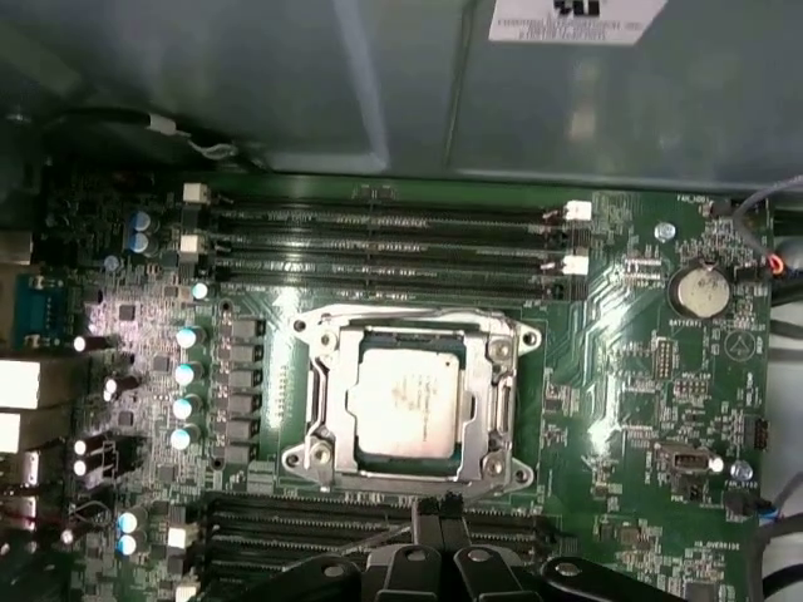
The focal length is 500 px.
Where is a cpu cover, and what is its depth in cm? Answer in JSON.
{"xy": [502, 405], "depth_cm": 19.6}
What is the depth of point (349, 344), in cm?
19.8
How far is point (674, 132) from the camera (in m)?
0.147
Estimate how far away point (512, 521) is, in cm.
19.8
